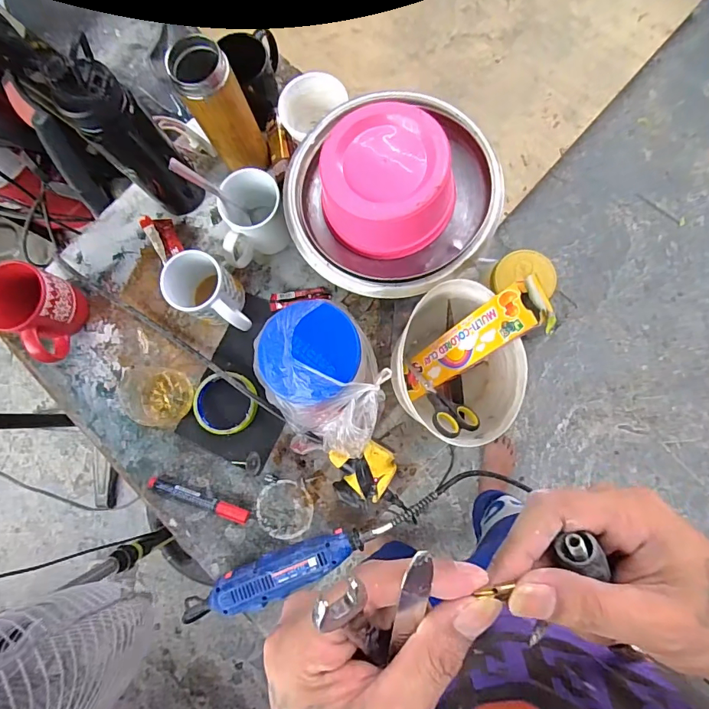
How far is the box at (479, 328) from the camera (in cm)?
50.1
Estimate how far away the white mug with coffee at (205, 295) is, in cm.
59.9
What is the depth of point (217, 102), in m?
0.53
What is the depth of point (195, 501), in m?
0.60
